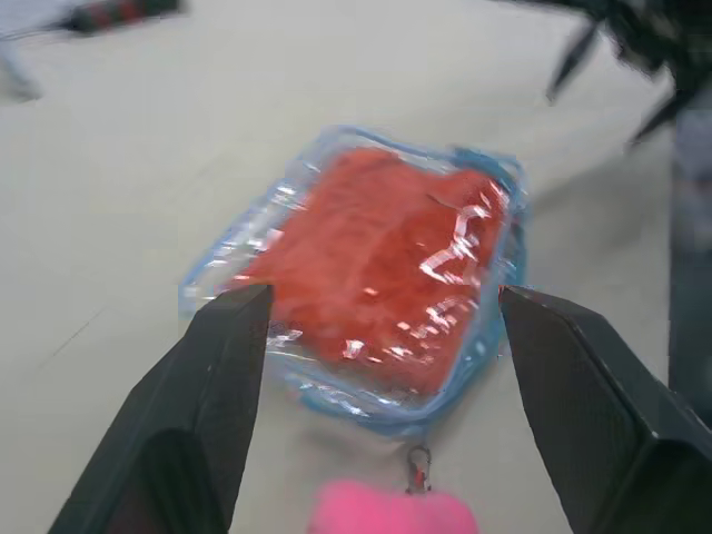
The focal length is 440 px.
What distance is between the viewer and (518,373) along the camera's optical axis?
0.302 feet

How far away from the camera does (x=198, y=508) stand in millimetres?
62

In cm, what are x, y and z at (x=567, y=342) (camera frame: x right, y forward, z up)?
(3.5, 7.2, -1.2)

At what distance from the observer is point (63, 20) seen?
0.600 meters

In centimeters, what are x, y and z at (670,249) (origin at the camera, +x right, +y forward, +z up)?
(25.0, 34.5, 1.5)

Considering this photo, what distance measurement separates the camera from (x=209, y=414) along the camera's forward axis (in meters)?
0.061

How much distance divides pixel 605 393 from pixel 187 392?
0.060m

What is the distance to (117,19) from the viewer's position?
2.080 feet

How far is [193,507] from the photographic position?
0.062 m

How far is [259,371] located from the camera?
0.090 meters

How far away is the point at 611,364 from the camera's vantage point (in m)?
0.065

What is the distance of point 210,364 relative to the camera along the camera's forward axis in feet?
0.214

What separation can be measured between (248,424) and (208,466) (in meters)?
0.019

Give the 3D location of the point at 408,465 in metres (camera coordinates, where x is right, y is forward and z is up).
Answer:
(0.028, 0.230, -0.104)
